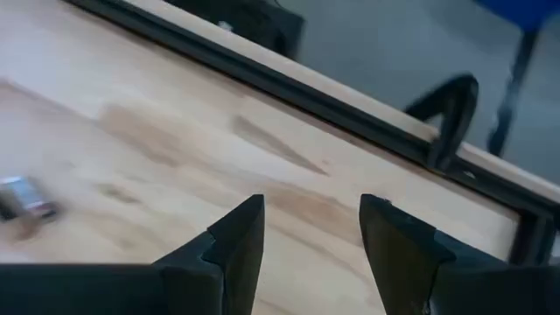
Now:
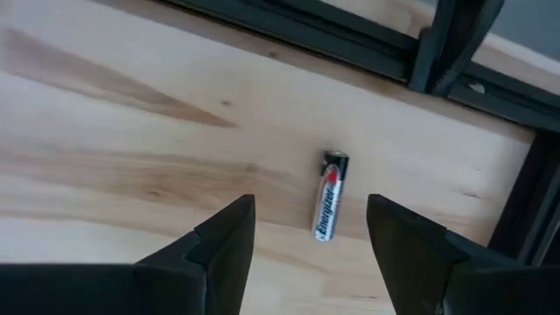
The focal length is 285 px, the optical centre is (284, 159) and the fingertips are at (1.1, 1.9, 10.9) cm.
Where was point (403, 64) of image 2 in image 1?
[421, 152]
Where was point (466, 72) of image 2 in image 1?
[461, 164]
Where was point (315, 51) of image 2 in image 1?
[373, 141]
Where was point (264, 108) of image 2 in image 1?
[344, 168]
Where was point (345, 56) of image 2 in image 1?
[389, 145]
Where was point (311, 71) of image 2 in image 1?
[371, 153]
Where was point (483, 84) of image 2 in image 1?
[473, 173]
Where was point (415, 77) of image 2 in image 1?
[429, 160]
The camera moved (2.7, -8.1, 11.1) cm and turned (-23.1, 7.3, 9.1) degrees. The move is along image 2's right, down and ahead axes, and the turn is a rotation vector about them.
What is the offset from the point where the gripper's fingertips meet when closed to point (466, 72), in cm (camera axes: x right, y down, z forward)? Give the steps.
Same point in image 1: (461, 164)
Lens distortion: small
With the camera's turn undone = (461, 164) rotated by (23.1, -7.3, -9.1) degrees = (417, 20)
Disparity in y = 20 - 72 = -52 px
Pixels from centre = 20 - 159 = -139 px
Depth = (focal length × move down - pixels from centre × move ahead) / disparity = (285 × (-8.1) - (-139) × 11.1) / (-52) = (-2308.5 - (-1542.9)) / (-52) = -765.6 / (-52) = 14.7 cm
Right of the camera ≈ 9.5 cm
Down from the camera ≈ -4.6 cm
Offset = (right, down, depth) - fingertips = (9.5, -4.6, 14.7) - (1.1, 1.9, 10.9) = (8.4, -6.5, 3.8) cm
Between the fingers? no
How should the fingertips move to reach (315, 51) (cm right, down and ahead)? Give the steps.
Same point in image 1: (373, 141)
Lens distortion: small
With the camera's turn undone = (373, 141) rotated by (23.1, -7.3, -9.1) degrees = (329, 6)
Disparity in y = 6 - 51 = -45 px
Pixels from centre = 6 - 159 = -153 px
Depth = (focal length × move down - pixels from centre × move ahead) / disparity = (285 × (-8.1) - (-153) × 11.1) / (-45) = (-2308.5 - (-1698.3)) / (-45) = -610.2 / (-45) = 13.6 cm
Right of the camera = (x - centre x) × depth / focal length = (315 - 284) × 13.6 / 285 = 1.5 cm
Down from the camera = (y - centre y) × depth / focal length = (51 - 159) × 13.6 / 285 = -5.2 cm
Offset = (right, down, depth) - fingertips = (1.5, -5.2, 13.6) - (1.1, 1.9, 10.9) = (0.4, -7.1, 2.7) cm
Between the fingers? no
